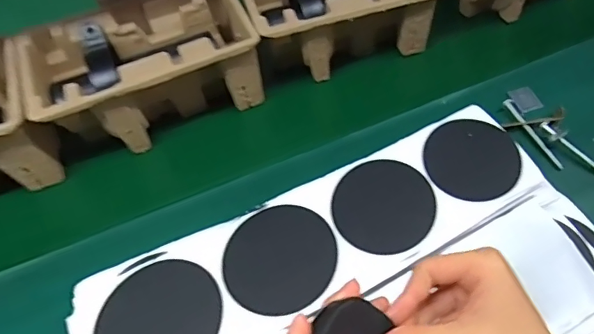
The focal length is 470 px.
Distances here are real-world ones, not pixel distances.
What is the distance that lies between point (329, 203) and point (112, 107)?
0.786 feet

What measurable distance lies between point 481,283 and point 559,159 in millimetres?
283

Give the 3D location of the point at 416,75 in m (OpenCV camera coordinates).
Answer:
(0.173, -0.132, 0.657)

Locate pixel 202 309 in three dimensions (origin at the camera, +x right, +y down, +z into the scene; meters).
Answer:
(-0.070, 0.110, 0.400)

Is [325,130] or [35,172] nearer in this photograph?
[35,172]

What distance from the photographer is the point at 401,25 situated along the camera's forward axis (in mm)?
576

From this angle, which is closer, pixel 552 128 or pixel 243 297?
pixel 243 297

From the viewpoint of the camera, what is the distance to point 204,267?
41.8cm

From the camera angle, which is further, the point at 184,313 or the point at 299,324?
the point at 184,313

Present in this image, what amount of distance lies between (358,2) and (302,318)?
0.39 metres

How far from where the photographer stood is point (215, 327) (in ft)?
1.28

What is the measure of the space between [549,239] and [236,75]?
367 mm

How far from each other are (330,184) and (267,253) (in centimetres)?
8.4

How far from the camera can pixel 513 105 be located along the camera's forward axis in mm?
520

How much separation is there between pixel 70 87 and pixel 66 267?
0.587 feet

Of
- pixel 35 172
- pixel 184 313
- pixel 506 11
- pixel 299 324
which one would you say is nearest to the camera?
pixel 299 324

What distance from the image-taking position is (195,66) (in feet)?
1.66

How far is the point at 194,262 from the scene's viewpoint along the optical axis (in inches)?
16.63

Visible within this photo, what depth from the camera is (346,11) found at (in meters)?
0.52

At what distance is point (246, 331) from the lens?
38.4cm

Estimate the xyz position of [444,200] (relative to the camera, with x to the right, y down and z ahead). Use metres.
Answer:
(0.136, 0.032, 0.425)

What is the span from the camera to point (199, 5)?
0.56m

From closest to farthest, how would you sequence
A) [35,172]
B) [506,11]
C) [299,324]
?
[299,324] < [35,172] < [506,11]
